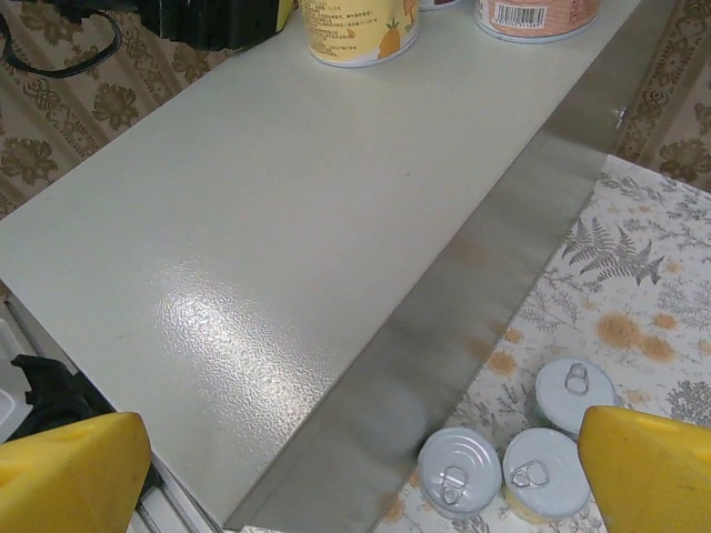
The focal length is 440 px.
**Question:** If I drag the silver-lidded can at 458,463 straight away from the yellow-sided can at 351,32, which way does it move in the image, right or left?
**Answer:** right

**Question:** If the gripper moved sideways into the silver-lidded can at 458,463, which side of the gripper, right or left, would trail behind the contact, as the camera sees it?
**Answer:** left

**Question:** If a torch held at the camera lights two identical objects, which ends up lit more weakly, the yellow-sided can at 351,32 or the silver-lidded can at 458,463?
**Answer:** the silver-lidded can

